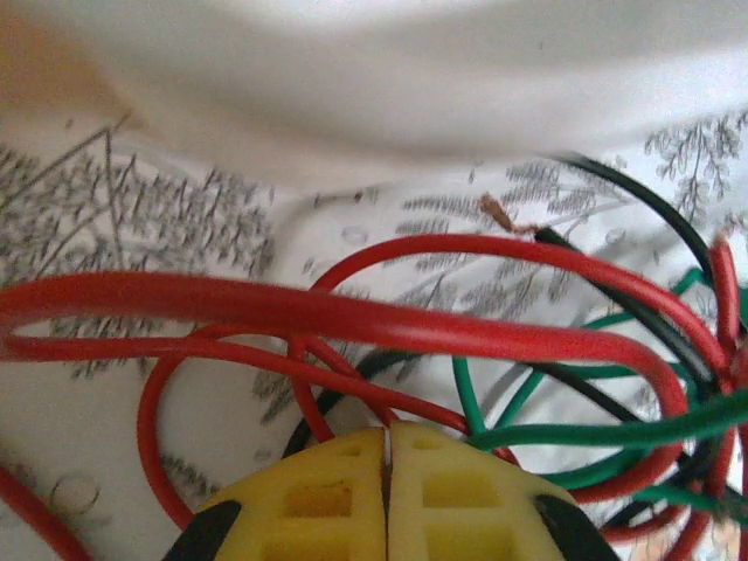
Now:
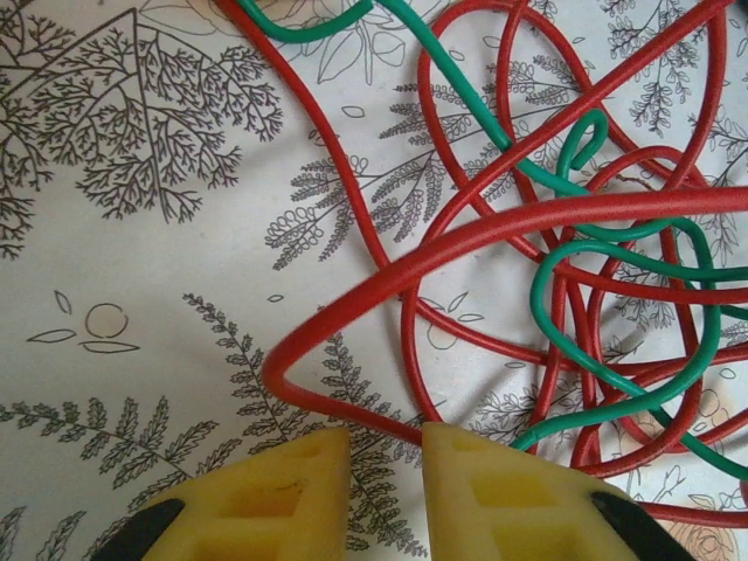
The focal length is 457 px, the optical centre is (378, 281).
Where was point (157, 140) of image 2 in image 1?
hidden
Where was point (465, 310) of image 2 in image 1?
hidden
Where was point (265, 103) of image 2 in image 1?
[255, 233]
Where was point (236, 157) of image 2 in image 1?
hidden
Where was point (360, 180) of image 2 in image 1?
hidden
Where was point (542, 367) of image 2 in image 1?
hidden
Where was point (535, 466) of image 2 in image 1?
on the gripper
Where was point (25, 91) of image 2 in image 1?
out of view
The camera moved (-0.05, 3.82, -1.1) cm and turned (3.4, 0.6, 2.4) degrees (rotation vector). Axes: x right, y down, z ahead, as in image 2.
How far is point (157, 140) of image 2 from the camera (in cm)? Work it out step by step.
In image 1: hidden, so can't triangulate
Depth ≈ 9.7 cm
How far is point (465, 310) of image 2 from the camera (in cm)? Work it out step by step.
In image 1: hidden, so can't triangulate
Depth ≈ 11.3 cm
